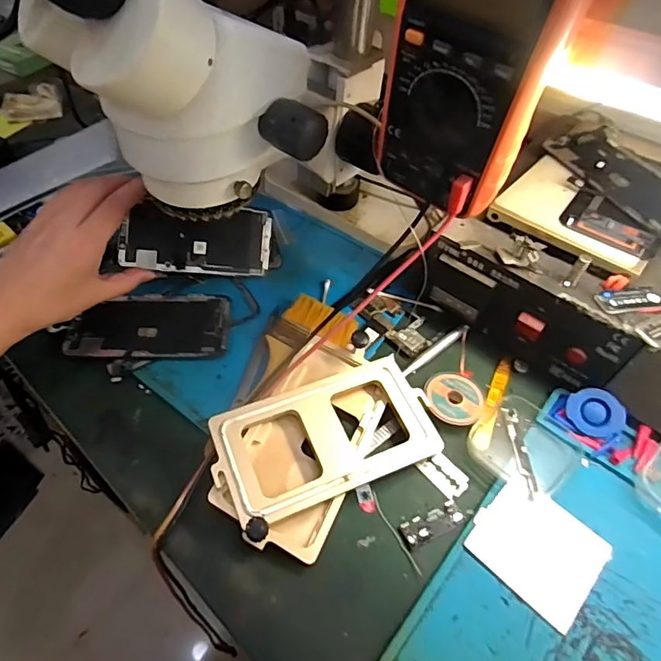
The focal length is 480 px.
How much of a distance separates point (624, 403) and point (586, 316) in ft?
0.281

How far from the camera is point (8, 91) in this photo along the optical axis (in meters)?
0.618

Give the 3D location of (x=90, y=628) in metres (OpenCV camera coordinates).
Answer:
(-0.463, 0.564, 0.933)

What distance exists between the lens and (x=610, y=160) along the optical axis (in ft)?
1.329

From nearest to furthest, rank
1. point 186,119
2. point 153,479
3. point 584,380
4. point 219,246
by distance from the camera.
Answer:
1. point 186,119
2. point 153,479
3. point 584,380
4. point 219,246

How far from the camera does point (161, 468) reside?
0.347 m

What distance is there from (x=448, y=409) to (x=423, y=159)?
0.611 ft

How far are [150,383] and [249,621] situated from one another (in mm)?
184

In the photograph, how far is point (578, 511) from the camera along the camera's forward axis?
34.9 centimetres

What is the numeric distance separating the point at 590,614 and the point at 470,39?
0.334 m

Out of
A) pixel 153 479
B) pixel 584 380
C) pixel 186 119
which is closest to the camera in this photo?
pixel 186 119

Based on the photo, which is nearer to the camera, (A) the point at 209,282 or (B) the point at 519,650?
(B) the point at 519,650

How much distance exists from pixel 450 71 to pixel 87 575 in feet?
3.580

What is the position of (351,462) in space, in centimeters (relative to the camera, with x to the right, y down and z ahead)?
(1.3, 9.0, 34.7)

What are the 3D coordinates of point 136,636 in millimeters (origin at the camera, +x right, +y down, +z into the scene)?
(-375, 578, 940)

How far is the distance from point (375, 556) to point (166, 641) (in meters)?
0.834

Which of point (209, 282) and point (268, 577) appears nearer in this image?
point (268, 577)

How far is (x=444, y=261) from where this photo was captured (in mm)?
403

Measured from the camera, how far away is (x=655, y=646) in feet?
1.015

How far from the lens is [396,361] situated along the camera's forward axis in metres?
0.410

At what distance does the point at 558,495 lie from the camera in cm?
35.1

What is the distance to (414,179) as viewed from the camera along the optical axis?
336 mm
